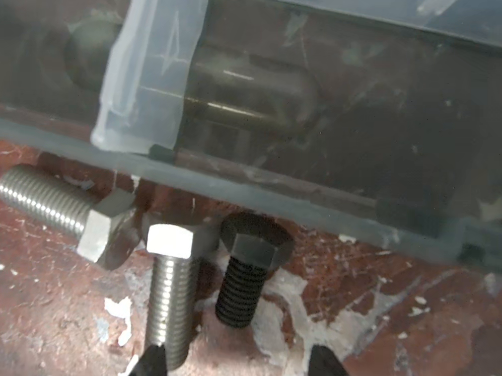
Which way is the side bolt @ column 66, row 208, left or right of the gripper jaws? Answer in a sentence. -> From the hand's current position, the side bolt @ column 66, row 208 is to the left.
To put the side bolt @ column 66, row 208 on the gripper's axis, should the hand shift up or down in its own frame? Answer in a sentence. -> In the tool frame, pointing straight at the side bolt @ column 66, row 208 requires the gripper to move up.
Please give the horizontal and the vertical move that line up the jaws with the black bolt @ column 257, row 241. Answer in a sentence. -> Depth aside, aligning with the black bolt @ column 257, row 241 needs a move of 8 mm right and 22 mm up.
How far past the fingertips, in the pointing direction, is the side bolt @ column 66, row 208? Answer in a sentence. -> Only counting the approach direction, the side bolt @ column 66, row 208 is forward of the fingertip plane by 35 mm.
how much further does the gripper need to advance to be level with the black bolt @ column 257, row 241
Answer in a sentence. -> The forward offset of the black bolt @ column 257, row 241 from the gripper's fingertips along the gripper's pointing direction is 21 mm.
